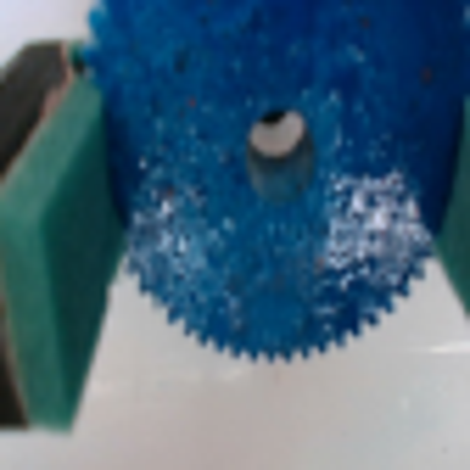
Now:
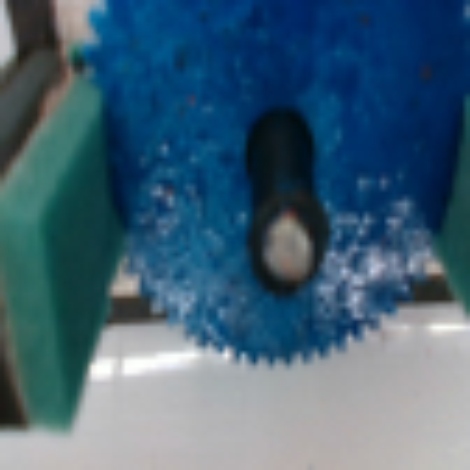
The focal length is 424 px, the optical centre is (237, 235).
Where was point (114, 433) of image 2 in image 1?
[137, 448]
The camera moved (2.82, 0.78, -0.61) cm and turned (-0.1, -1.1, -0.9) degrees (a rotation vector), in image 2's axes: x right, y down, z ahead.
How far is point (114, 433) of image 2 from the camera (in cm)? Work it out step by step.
In image 1: (137, 448)
Lens distortion: too large to triangulate
Depth by eye ~ 37.9 cm
